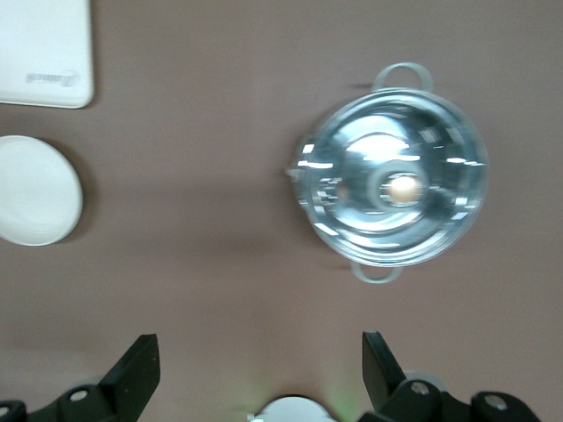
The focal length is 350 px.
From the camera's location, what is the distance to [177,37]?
558 millimetres

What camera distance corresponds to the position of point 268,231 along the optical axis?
620 millimetres

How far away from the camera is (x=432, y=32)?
531 millimetres

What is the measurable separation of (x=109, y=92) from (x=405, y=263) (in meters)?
0.561

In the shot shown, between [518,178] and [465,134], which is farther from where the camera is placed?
[518,178]

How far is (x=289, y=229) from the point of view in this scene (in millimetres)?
616

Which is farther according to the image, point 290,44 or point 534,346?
point 534,346

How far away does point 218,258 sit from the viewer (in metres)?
0.637

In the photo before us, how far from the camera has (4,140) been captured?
599 mm

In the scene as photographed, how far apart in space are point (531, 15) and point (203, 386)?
87.0 centimetres

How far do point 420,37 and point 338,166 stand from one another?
238 mm

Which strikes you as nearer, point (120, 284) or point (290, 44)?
point (290, 44)

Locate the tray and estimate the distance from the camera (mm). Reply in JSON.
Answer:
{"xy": [41, 52], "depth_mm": 575}

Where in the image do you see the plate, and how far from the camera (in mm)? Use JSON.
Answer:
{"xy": [33, 190], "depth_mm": 630}

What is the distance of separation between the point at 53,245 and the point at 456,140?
726mm

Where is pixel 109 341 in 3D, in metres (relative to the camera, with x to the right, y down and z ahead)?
(-0.349, 0.265, 0.694)

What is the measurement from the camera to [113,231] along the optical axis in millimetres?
641

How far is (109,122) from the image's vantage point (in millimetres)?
596

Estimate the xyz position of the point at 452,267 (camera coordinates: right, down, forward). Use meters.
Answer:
(0.308, 0.102, 0.613)
